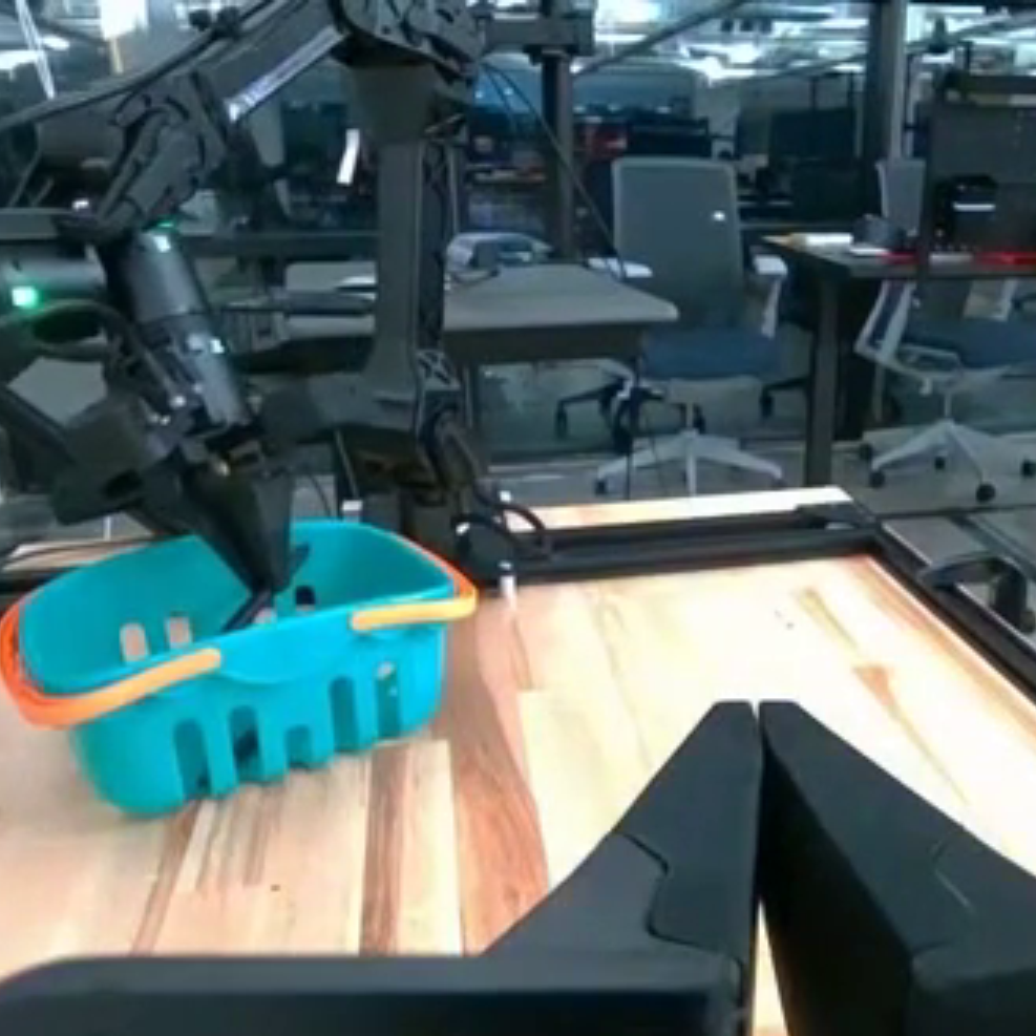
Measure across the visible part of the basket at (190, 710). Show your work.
Physical size: about 22.2 cm
Edge pixels: (26, 717), (470, 587)
Size in pixels = sqrt((470 - 26)^2 + (717 - 587)^2) = 463 px
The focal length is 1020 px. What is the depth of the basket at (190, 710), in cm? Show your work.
Depth = focal length * physical size / size in pixels = 1020 * 22.2 / 463 = 48.9 cm
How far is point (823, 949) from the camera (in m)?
0.08
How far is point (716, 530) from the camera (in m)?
0.90
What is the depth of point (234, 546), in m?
0.56
